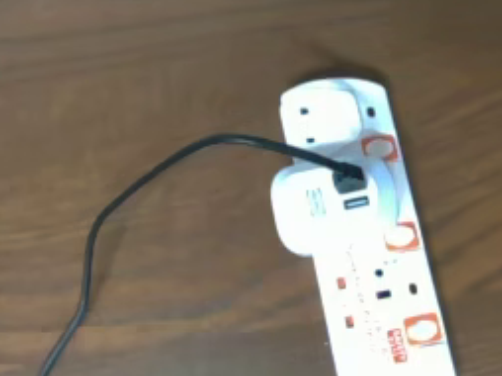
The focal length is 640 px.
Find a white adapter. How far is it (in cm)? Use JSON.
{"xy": [348, 224], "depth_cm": 35.1}
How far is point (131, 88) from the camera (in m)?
0.446
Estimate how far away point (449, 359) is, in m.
0.365
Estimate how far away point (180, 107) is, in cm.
43.8
